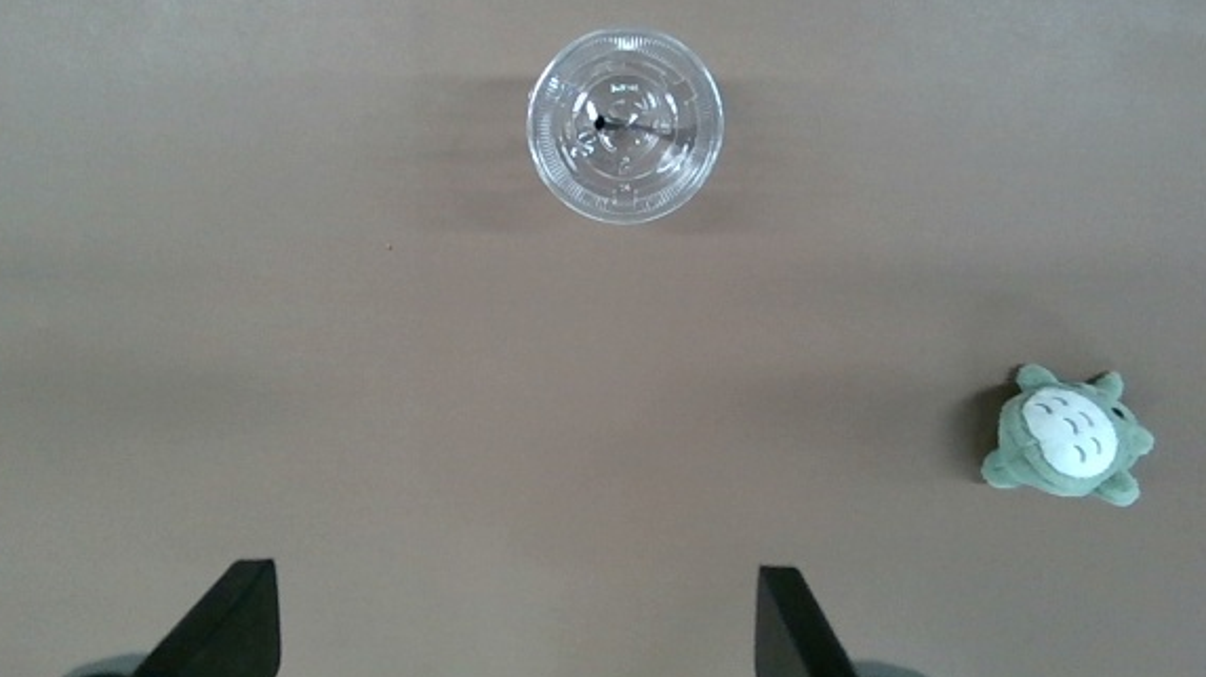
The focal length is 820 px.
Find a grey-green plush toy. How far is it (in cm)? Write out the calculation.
Pixel: (1072, 442)
Endpoints: (1062, 494), (1079, 384)
Span in the image = sqrt((1079 - 1062)^2 + (494 - 384)^2) = 111 px
Real span: about 7.7 cm
Distance from the camera = focal length * real span / span in the image = 820 * 7.7 / 111 = 56.9 cm
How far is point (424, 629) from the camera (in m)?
0.644
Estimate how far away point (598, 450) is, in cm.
60.7
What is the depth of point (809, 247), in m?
0.569
